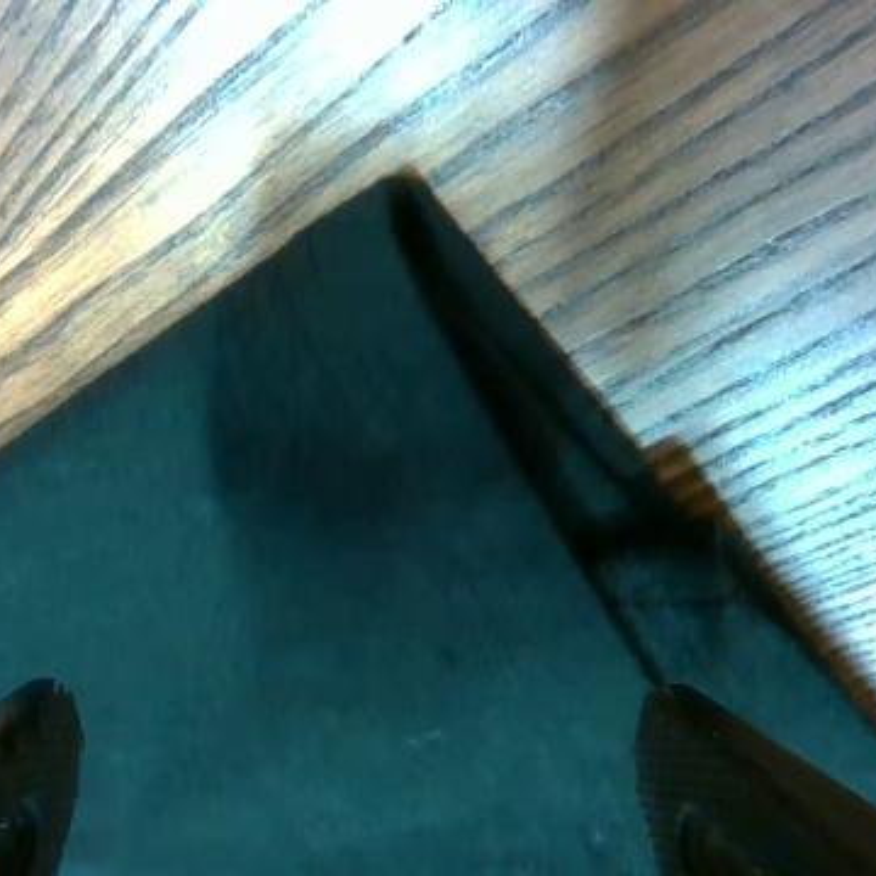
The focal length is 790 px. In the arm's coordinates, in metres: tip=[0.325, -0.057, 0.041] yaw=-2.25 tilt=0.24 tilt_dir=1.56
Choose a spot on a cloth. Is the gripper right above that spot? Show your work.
Cloth: at (317, 560)
Where the gripper would land: (409, 490)
Offset right in the image ≈ -0.016 m
Offset up in the image ≈ -0.018 m
Image right, in the arm's axes = (cos(yaw), sin(yaw)) = (cos(-2.25), sin(-2.25)) = (-0.628, -0.778)
Image up, in the arm's axes = (-sin(yaw), cos(yaw)) = (0.778, -0.628)
Move = offset right × image right + offset up × image up = -0.016 × (-0.628, -0.778) + (-0.018) × (0.778, -0.628) = (-0.004, 0.024) m
Target = tip + move = (0.325, -0.057) + (-0.004, 0.024) = (0.321, -0.033) m
Length of the move = √((-0.004)² + 0.024²) = 0.024 m
Lined up (within 0.02 m)? 0.024 ≥ 0.02, so no
